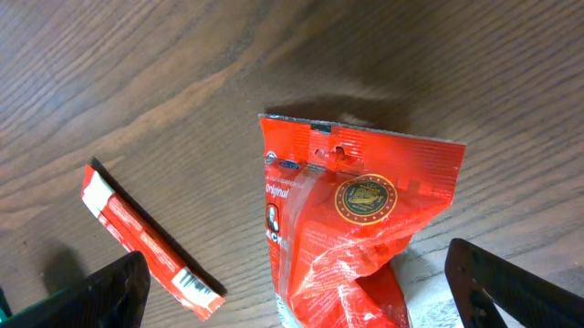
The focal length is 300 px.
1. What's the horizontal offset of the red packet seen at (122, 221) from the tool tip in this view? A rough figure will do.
13 cm left or so.
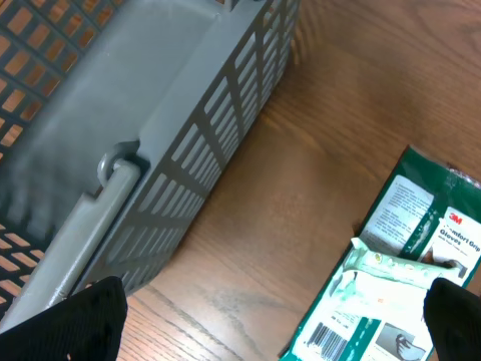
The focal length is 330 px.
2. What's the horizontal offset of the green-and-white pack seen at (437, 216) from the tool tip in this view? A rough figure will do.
19 cm right or so.
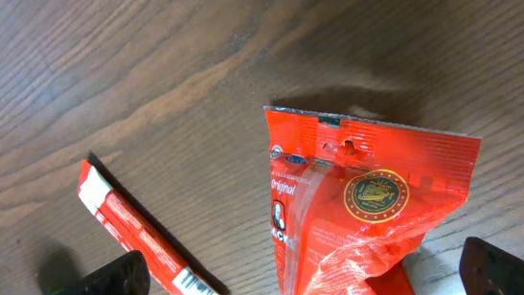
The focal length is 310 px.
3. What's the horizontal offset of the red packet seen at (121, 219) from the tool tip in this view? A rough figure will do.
13 cm left or so.
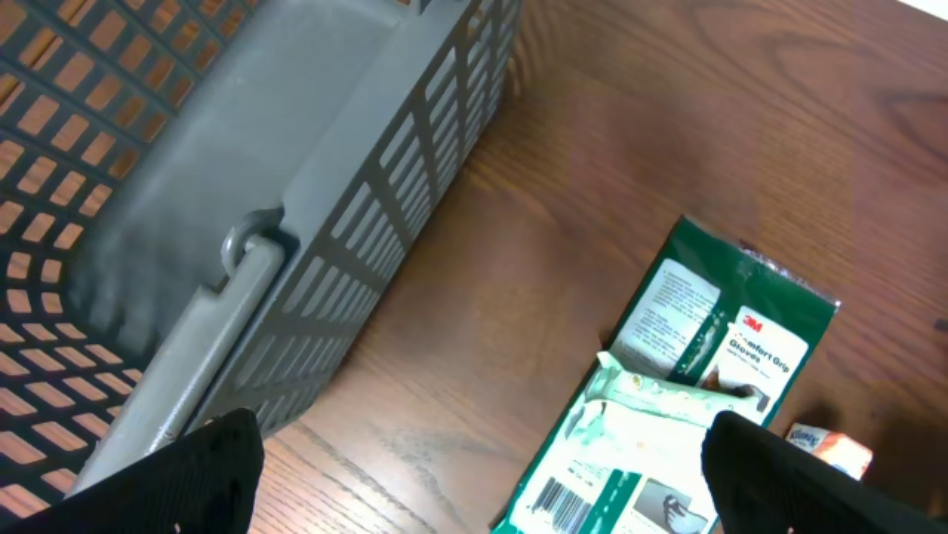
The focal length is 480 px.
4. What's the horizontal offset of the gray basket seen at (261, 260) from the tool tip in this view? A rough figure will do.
6 cm left or so.
